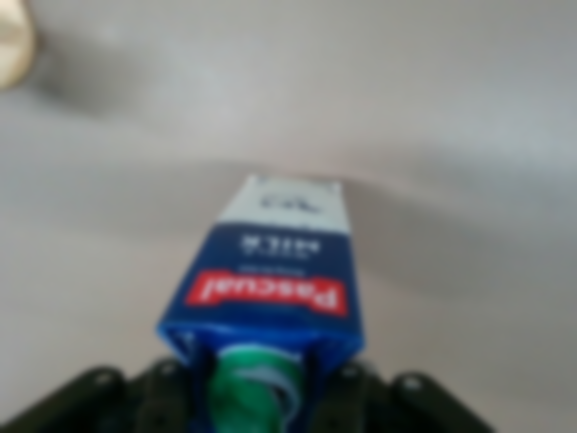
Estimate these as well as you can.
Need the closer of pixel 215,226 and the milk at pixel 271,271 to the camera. the milk at pixel 271,271
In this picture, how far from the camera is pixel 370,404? 0.106 meters
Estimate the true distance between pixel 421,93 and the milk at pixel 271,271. 0.297 meters
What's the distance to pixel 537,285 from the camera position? 0.397 meters
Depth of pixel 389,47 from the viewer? 0.345 meters
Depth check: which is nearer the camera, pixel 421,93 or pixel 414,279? pixel 421,93
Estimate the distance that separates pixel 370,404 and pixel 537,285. 0.390 meters
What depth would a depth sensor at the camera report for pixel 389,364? 0.440 meters
